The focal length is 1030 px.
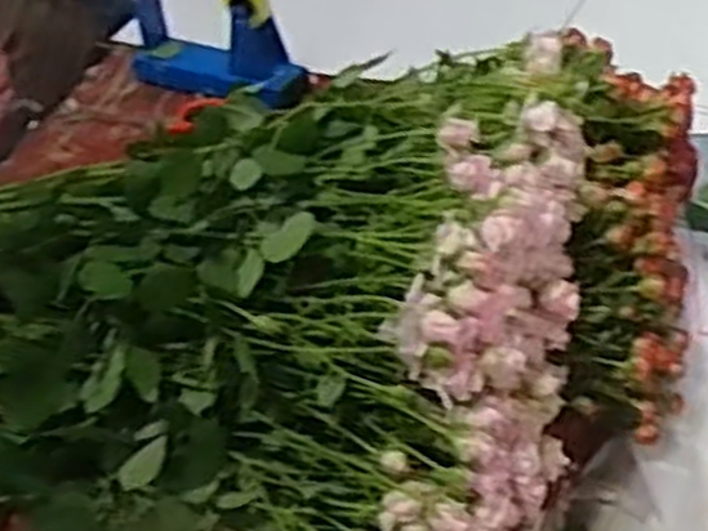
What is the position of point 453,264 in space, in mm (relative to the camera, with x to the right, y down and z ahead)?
(61, 0, 624)

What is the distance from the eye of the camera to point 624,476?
80.4 centimetres

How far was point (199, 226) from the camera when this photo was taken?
0.772 meters

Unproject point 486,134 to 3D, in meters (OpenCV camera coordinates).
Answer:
(0.096, -0.094, 0.735)

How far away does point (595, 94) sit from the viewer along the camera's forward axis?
82.8 centimetres

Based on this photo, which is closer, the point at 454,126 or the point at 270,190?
the point at 454,126

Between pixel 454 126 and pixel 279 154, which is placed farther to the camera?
pixel 279 154

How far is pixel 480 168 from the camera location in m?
0.651

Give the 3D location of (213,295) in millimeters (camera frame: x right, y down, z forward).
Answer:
(-91, 21, 751)

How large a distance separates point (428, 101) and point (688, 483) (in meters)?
0.342

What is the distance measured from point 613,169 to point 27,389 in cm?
46.5

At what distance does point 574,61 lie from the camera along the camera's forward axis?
1.039 meters

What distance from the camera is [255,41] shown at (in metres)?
1.220

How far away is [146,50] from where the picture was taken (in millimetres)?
1335

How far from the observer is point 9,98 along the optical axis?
178.7cm

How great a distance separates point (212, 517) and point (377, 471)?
0.120 metres

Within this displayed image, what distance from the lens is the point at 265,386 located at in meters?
0.724

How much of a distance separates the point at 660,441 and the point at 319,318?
0.268m

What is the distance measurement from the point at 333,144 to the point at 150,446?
0.244 metres

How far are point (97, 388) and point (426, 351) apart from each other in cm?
29.5
